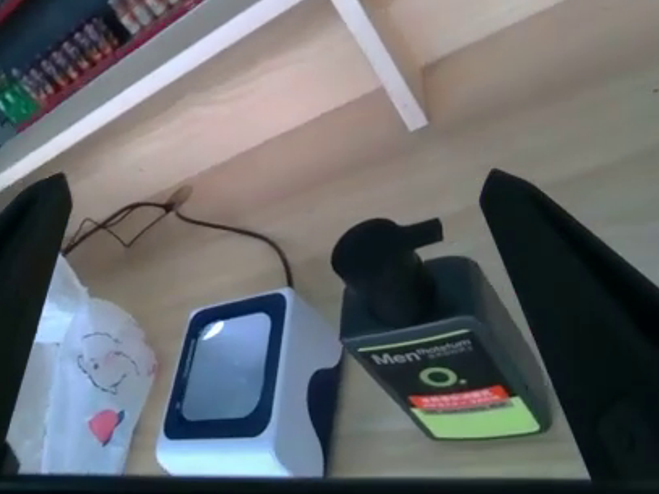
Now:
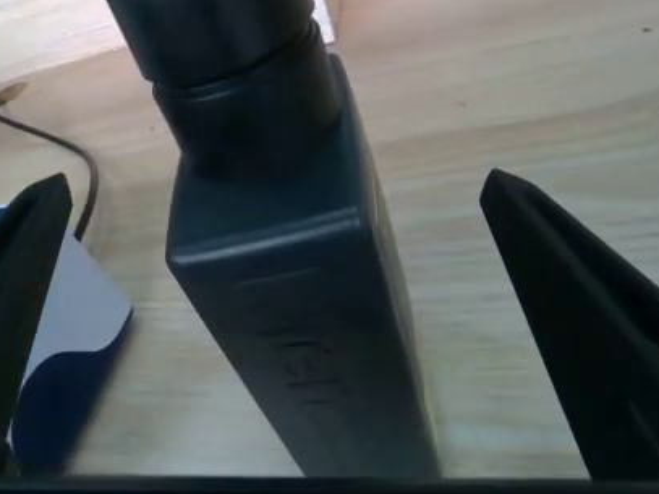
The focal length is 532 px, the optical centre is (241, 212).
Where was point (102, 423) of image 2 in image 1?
[346, 408]
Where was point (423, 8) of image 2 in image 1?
[489, 86]
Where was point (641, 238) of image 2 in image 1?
[654, 247]
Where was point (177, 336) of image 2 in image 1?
hidden
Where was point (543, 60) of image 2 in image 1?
[582, 122]
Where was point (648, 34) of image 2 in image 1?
[655, 91]
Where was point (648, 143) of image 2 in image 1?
[657, 179]
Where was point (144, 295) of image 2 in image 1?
hidden
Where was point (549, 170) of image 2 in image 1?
[594, 207]
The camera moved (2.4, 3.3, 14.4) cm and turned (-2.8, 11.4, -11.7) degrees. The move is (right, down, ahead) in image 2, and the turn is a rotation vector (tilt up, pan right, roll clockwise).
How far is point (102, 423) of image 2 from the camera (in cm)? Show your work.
Match in image 1: (346, 408)
Lens distortion: small
Without the rotation = (346, 408) rotated by (2.8, -11.4, 11.7) degrees = (201, 383)
Parallax in x = 201 - 102 = 99 px
Pixels from centre = 201 - 241 = -40 px
Depth = (focal length * move right - pixels from centre * move ahead) / parallax = (532 * 2.4 - (-40) * 14.4) / 99 = (1276.8 - (-576)) / 99 = 1852.8 / 99 = 18.7 cm
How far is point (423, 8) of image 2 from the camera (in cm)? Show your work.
Match in image 1: (489, 86)
Lens distortion: small
Without the rotation = (489, 86) rotated by (2.8, -11.4, 11.7) degrees = (393, 108)
Parallax in y = 108 - 8 = 100 px
Pixels from centre = 108 - 212 = -104 px
Depth = (focal length * move down - pixels from centre * move ahead) / parallax = (532 * 3.3 - (-104) * 14.4) / 100 = (1755.6 - (-1497.6)) / 100 = 3253.2 / 100 = 32.5 cm
